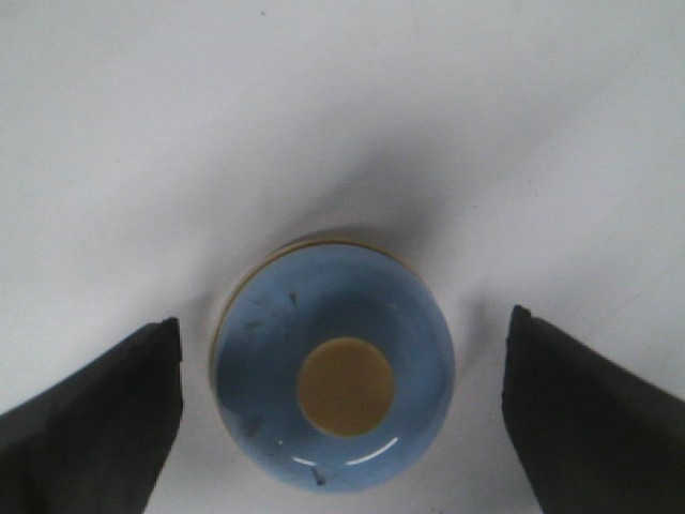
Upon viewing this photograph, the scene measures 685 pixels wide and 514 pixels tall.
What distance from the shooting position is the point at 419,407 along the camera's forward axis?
112mm

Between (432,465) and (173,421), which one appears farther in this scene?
(432,465)

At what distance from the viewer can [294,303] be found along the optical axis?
113mm

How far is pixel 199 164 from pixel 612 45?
0.130m

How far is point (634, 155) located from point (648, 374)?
0.214 feet

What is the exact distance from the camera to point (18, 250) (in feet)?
0.463

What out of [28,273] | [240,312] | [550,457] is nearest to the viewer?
[550,457]

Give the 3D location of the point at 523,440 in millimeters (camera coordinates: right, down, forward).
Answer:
(37, 42, 107)

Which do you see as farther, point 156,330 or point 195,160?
point 195,160

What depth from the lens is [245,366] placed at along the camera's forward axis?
112 millimetres

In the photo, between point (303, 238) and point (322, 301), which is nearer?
point (322, 301)

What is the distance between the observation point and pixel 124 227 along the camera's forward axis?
0.473 ft

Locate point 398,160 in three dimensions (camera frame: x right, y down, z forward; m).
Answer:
(0.016, -0.021, 0.153)

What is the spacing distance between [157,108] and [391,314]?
0.088 meters

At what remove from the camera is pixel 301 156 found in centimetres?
15.0

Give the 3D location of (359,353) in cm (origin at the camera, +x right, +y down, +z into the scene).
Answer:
(0.3, 2.5, 10.8)

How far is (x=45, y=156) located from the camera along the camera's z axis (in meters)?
0.144

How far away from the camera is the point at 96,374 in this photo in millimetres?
87

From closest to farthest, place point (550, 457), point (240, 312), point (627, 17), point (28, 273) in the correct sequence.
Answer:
point (550, 457) < point (240, 312) < point (28, 273) < point (627, 17)

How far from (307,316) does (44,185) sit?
85mm

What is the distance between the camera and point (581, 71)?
0.162 metres

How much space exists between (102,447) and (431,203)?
10.3 cm
